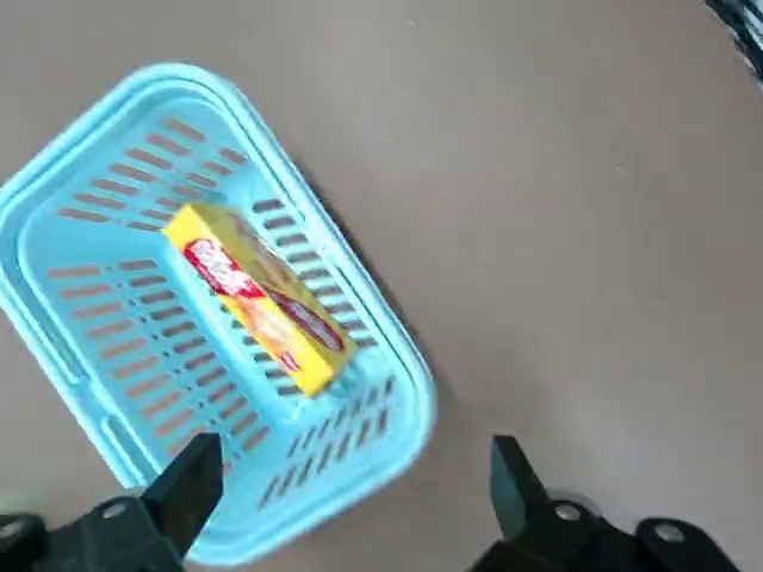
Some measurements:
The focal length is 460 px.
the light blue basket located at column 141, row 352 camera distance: 0.405 m
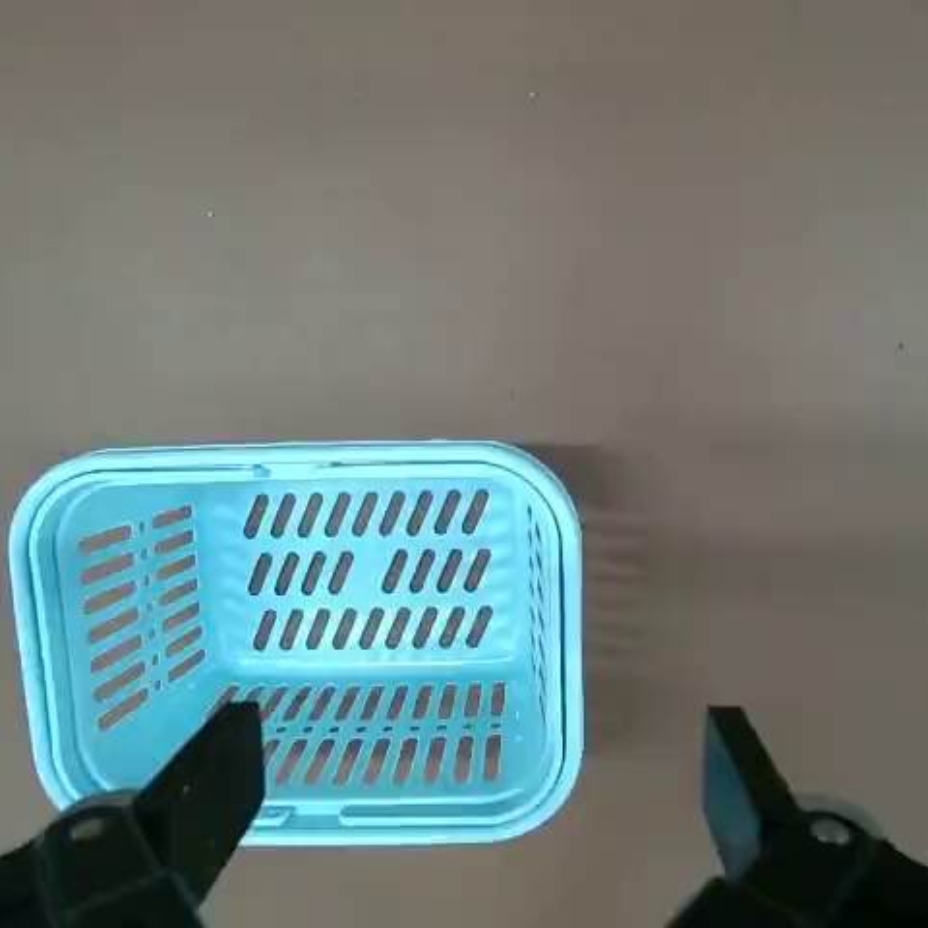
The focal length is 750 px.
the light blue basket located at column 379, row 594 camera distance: 0.604 m
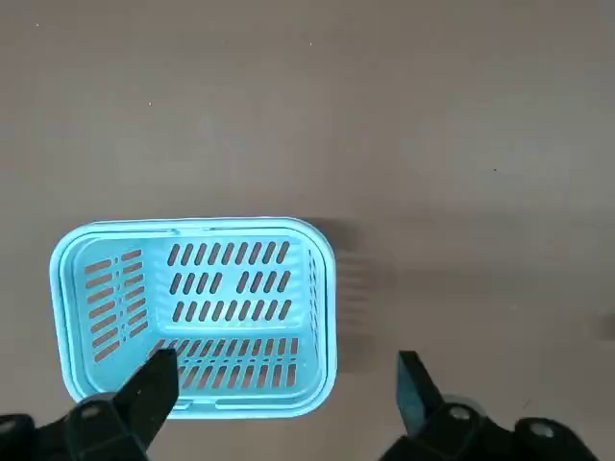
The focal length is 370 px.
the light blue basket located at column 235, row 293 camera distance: 0.602 m
